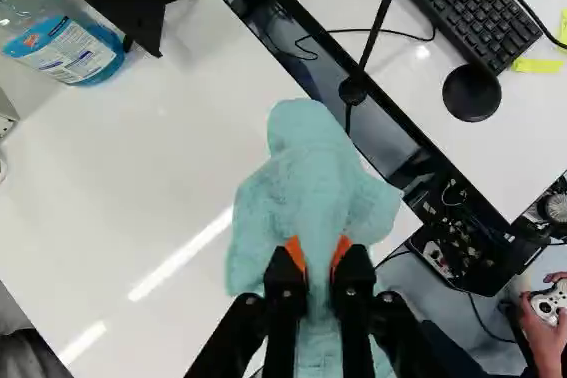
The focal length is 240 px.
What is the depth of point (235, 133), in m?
0.37
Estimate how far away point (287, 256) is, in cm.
14.5
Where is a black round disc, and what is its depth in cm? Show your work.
Location: (472, 92)
Endpoints: (447, 78), (495, 109)
Size in the image = √((495 - 447)² + (109 - 78)²) = 57 px
True size ≈ 8.5 cm
Distance from the camera = focal length × true size / size in the image = 240 × 8.5 / 57 = 35.8 cm
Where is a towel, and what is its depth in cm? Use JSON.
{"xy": [314, 194], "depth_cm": 15.2}
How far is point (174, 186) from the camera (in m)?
0.37
